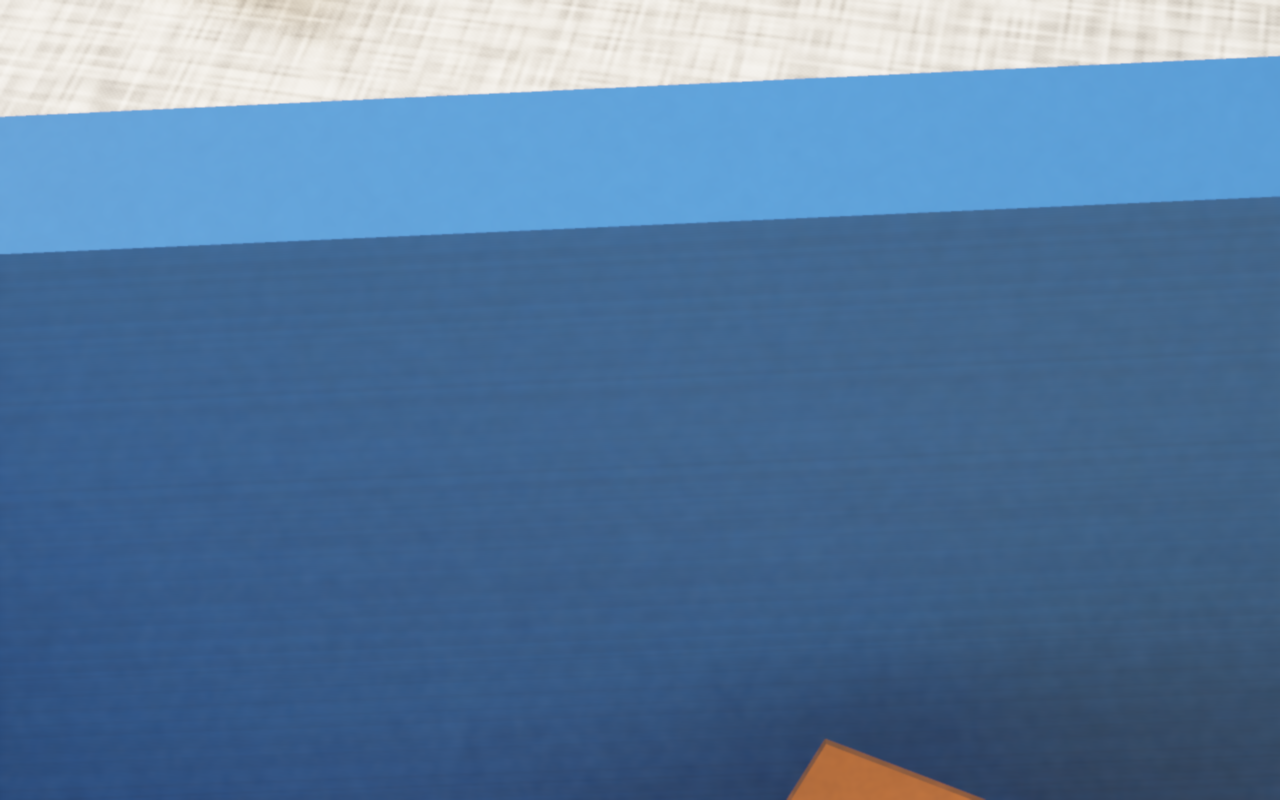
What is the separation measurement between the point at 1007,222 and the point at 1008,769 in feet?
0.26

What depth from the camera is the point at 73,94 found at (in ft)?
1.28

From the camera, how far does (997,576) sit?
0.564ft

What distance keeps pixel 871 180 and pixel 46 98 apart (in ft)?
0.93

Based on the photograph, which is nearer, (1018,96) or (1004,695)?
(1018,96)

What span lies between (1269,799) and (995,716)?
0.03m

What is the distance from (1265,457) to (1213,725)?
4.3 cm

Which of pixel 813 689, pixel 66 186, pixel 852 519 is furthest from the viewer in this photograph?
pixel 813 689

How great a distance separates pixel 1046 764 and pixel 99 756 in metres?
0.09

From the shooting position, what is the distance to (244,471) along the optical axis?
0.16 metres

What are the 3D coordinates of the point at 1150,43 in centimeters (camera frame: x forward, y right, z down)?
(38.2, 9.2, -6.4)

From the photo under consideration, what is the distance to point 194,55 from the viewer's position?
0.39 m

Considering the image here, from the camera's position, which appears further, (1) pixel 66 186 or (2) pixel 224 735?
(2) pixel 224 735

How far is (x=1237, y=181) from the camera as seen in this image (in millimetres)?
136

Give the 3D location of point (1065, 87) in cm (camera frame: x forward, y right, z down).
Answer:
(14.2, 2.8, -2.1)

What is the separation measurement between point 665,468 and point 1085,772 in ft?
0.21

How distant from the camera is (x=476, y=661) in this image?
18.2 centimetres

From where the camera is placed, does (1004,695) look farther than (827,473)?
Yes

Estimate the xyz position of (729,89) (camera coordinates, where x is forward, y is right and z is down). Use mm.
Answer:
(144, 6, -21)

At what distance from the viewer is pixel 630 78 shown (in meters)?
0.38

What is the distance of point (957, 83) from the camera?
143 millimetres

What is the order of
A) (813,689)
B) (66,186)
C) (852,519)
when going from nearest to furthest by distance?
(66,186), (852,519), (813,689)

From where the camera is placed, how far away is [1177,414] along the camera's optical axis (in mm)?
154
